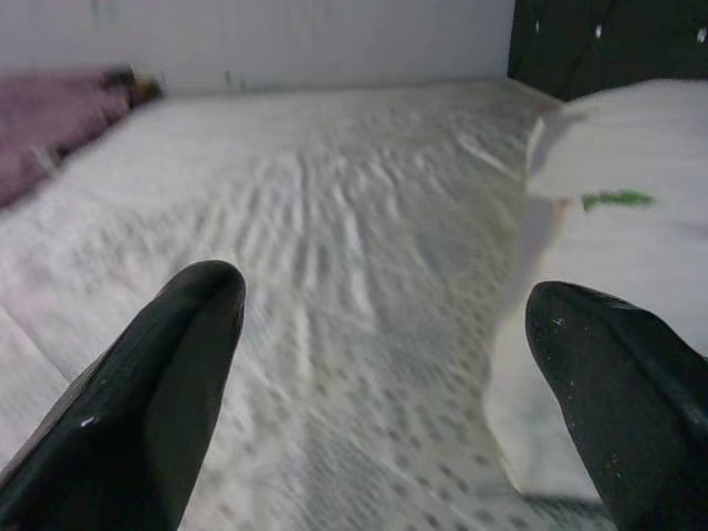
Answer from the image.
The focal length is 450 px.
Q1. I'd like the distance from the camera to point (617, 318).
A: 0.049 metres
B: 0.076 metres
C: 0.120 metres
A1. B

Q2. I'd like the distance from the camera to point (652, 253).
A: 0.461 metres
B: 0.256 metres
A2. B

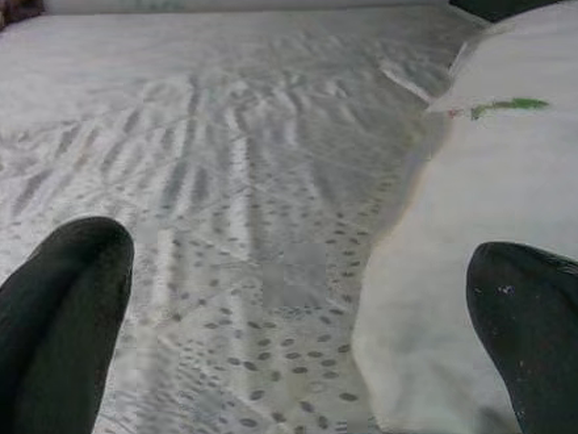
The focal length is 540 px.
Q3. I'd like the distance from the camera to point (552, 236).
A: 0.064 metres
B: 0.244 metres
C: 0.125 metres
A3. B

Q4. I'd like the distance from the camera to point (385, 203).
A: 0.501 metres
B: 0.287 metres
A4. A

